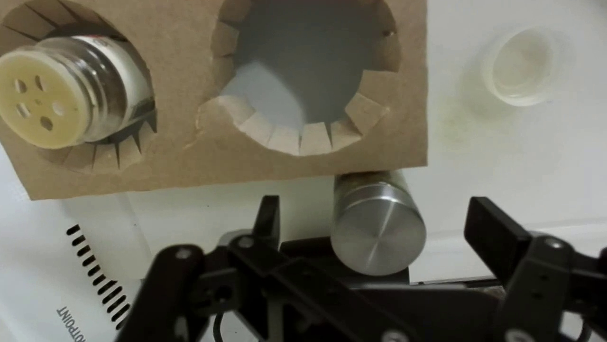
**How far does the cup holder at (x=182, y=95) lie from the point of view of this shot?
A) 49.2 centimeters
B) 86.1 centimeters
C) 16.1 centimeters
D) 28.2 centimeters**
C

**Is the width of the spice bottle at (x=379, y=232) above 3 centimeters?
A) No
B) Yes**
B

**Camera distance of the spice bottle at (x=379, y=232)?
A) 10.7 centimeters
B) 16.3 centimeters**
B

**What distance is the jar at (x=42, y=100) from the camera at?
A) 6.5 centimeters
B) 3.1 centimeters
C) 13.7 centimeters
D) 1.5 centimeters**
C

